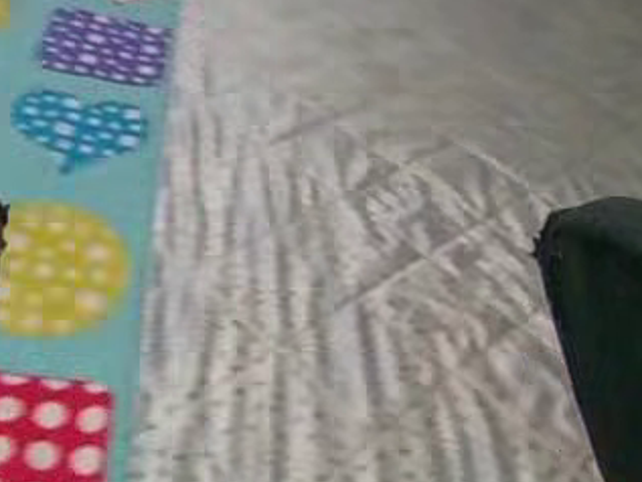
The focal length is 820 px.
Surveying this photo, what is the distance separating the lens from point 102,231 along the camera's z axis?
63.0 cm

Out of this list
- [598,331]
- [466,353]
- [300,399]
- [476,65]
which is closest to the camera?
[598,331]

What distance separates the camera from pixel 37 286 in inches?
22.50

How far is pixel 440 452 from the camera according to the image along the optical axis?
57.6cm

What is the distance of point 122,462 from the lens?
1.616 feet

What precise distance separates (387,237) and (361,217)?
0.03 metres

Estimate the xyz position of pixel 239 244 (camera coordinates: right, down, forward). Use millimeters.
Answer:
(-66, 3, 670)

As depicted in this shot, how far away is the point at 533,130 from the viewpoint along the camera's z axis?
94.8 centimetres

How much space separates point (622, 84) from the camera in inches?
43.75

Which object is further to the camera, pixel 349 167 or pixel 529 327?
pixel 349 167

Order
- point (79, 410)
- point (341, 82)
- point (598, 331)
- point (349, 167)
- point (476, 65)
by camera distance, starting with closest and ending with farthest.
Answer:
point (598, 331), point (79, 410), point (349, 167), point (341, 82), point (476, 65)

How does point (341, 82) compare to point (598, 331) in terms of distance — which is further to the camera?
point (341, 82)

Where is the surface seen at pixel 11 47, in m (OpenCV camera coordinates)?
(-0.307, -0.191, 0.783)

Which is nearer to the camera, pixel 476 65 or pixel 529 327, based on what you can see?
pixel 529 327

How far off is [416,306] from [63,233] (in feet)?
0.92

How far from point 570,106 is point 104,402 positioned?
0.71 metres

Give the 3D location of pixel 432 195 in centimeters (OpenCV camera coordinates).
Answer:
(10.1, -4.3, 79.7)

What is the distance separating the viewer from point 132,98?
0.78 m

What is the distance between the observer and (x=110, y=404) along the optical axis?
51.8cm

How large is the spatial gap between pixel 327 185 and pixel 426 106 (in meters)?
0.22

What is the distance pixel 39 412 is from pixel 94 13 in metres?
0.53

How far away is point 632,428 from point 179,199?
61.9 cm

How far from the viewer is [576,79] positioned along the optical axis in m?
1.08
